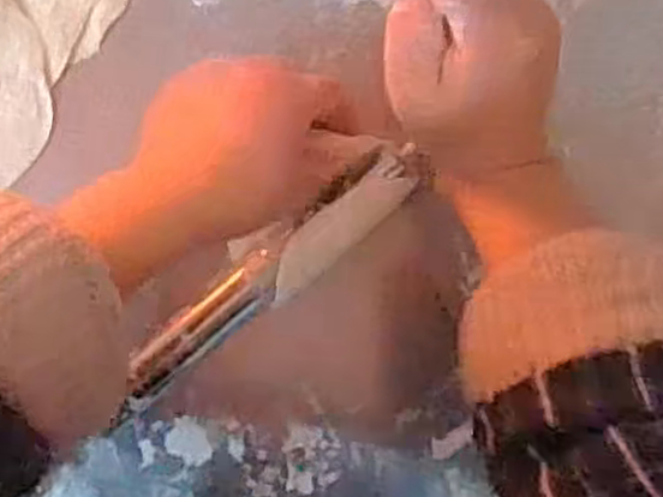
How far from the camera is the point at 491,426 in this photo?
0.352 meters

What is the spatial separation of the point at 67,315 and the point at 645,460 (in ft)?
0.623

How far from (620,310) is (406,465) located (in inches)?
6.64

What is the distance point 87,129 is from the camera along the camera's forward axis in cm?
44.6

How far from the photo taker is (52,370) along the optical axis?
297mm

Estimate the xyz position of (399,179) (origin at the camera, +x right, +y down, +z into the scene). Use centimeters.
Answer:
(3.1, -3.5, 44.4)

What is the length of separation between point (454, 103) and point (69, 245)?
0.165m

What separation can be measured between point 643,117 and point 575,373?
192 mm

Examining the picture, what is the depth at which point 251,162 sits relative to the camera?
1.217 feet

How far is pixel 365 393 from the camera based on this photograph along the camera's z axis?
462 millimetres

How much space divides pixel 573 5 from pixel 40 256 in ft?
1.014

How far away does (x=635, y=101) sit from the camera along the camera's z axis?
0.472 metres

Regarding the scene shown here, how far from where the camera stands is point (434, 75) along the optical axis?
36.7cm

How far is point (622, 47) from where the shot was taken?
47.1 centimetres

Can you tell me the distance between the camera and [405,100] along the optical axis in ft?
1.218

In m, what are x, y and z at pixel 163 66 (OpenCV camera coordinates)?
(-0.089, -0.097, 0.449)

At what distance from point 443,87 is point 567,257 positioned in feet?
0.263

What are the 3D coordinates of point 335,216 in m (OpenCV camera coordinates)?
(0.000, -0.017, 0.439)
